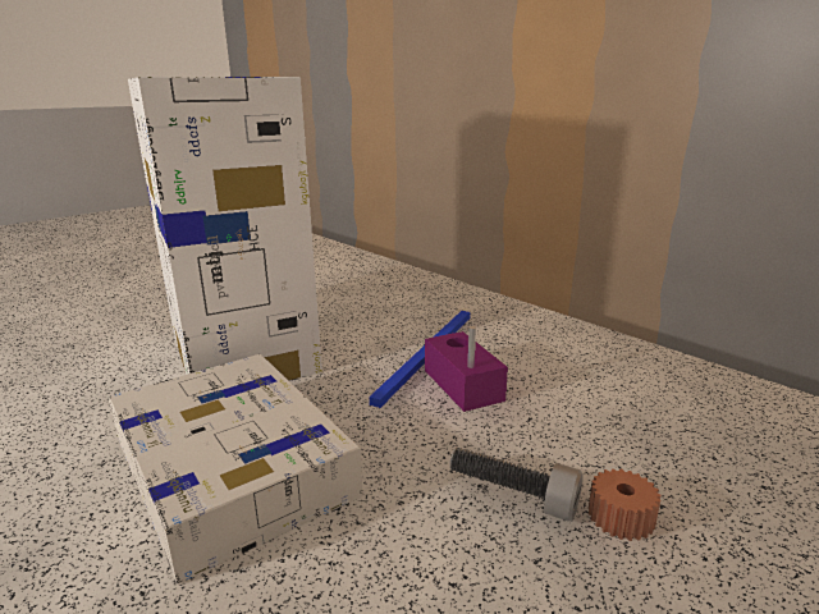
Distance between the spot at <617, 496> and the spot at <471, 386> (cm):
14
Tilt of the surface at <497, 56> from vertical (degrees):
0
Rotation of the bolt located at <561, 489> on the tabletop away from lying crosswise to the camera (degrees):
27
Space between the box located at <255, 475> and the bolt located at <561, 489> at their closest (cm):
6
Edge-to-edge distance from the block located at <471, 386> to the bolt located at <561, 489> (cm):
7
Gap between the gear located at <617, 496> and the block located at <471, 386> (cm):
12
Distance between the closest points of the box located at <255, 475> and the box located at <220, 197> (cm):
1
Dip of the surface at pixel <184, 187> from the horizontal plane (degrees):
90
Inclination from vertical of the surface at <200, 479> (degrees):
90
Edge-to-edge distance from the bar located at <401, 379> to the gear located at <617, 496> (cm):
17
